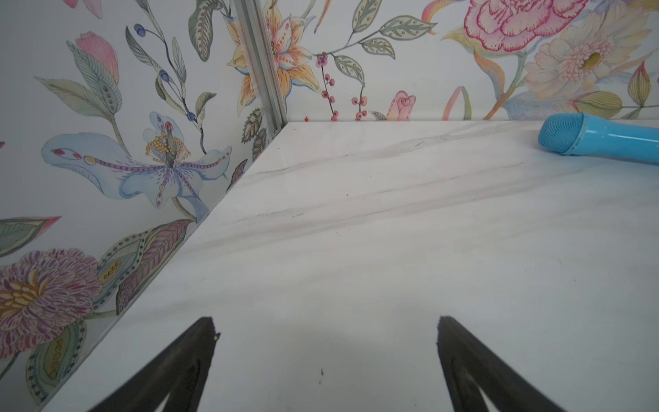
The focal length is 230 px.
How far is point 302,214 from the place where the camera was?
0.286m

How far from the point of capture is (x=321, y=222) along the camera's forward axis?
0.893 feet

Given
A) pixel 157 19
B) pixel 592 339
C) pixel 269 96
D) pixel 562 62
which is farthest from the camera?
pixel 269 96

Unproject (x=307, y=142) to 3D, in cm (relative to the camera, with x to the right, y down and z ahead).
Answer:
(-3.4, -10.1, 42.6)

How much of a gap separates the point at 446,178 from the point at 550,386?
0.680ft

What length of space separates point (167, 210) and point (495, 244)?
0.417 metres

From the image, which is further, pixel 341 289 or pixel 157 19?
pixel 157 19

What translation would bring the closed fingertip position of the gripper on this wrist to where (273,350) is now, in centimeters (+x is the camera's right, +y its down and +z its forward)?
(-4.1, 5.8, 8.4)

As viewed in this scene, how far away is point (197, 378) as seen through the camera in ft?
0.279

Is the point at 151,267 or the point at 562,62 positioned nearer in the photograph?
the point at 151,267

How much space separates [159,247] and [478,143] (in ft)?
1.614

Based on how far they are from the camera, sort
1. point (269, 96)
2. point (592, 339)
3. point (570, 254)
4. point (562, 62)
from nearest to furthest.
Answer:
point (592, 339), point (570, 254), point (562, 62), point (269, 96)

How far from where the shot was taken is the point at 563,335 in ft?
0.528

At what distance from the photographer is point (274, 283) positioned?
221mm

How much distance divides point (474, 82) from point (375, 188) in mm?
290

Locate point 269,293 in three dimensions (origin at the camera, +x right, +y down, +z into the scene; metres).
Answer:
(-0.052, 0.080, 0.215)

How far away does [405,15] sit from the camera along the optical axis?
1.263ft

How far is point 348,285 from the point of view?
0.210 metres

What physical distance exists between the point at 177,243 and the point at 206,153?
149mm

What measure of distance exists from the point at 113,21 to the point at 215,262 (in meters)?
0.282

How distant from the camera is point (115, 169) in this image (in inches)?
10.94

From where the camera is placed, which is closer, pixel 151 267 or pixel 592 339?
pixel 592 339

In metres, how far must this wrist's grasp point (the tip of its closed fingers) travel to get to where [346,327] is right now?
0.101

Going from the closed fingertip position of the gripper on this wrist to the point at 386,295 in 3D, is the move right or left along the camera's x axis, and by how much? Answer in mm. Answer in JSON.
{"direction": "right", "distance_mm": 52}

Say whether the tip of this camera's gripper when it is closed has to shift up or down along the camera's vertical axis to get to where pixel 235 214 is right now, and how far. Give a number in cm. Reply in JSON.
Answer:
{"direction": "up", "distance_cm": 3.4}

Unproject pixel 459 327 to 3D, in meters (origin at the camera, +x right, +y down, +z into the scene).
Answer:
(0.048, 0.043, 0.083)

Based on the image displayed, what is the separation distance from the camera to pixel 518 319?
172mm
